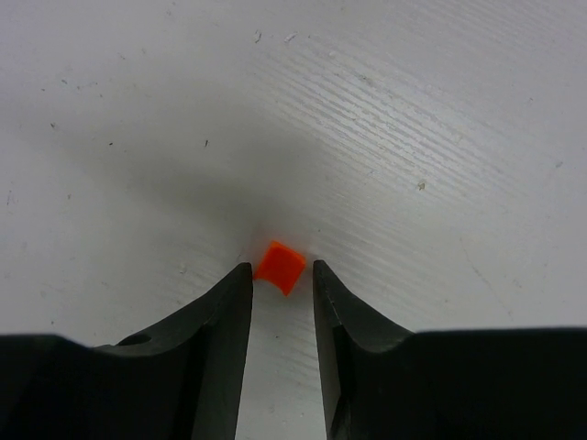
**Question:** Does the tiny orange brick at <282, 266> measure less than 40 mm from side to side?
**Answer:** yes

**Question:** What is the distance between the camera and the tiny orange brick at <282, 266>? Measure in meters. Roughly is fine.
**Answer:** 0.15

